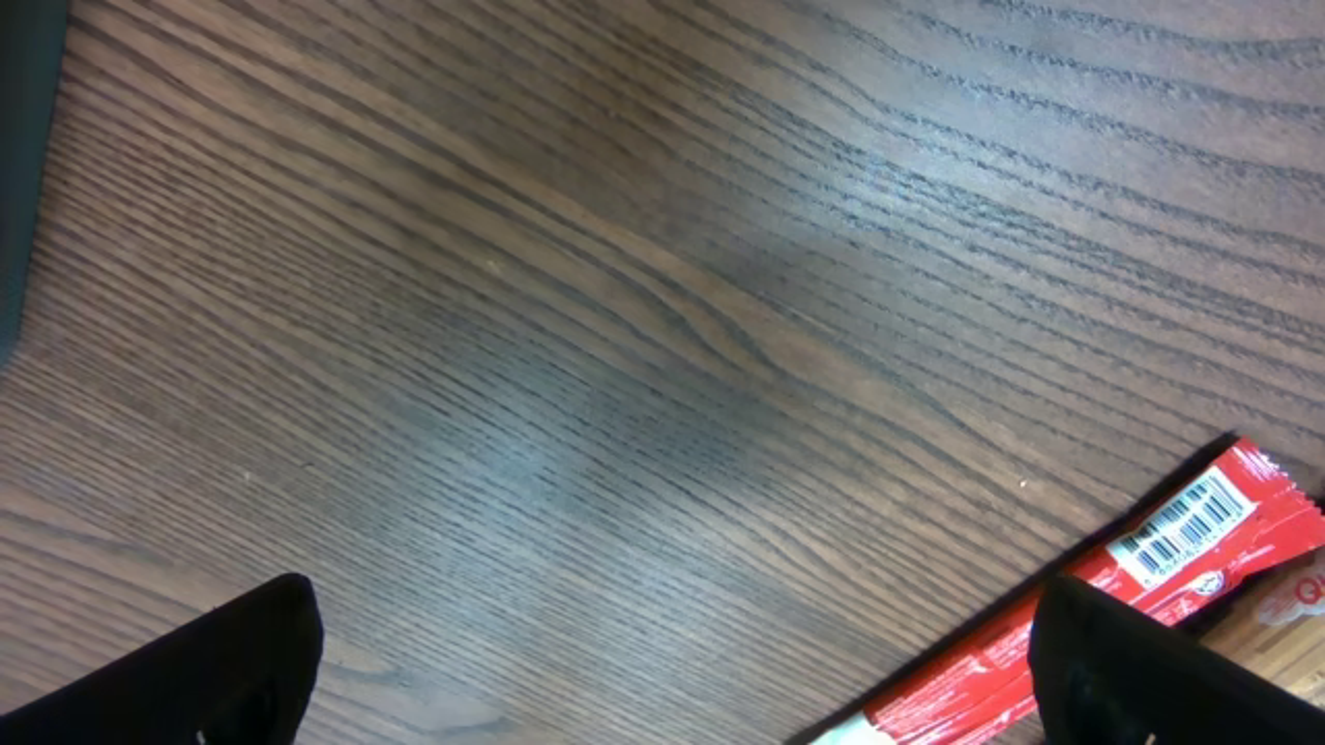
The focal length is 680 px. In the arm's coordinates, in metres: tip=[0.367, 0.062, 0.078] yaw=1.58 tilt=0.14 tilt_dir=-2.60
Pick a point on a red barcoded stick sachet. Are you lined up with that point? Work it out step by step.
Red barcoded stick sachet: at (1239, 520)
Going straight down, the gripper lands at: (685, 397)
Gap right in the image ≈ 0.142 m
Gap up in the image ≈ -0.026 m
Image right, in the arm's axes = (cos(yaw), sin(yaw)) = (cos(1.58), sin(1.58)) = (-0.009, 1.000)
Image up, in the arm's axes = (-sin(yaw), cos(yaw)) = (-1.000, -0.009)
Move = gap right × image right + gap up × image up = 0.142 × (-0.009, 1.000) + (-0.026) × (-1.000, -0.009) = (0.025, 0.142) m
Goal = tip + move = (0.367, 0.062) + (0.025, 0.142) = (0.392, 0.204) m
Length of the move = √(0.025² + 0.142²) = 0.144 m
Lined up (within 0.02 m)? 0.144 ≥ 0.02, so no
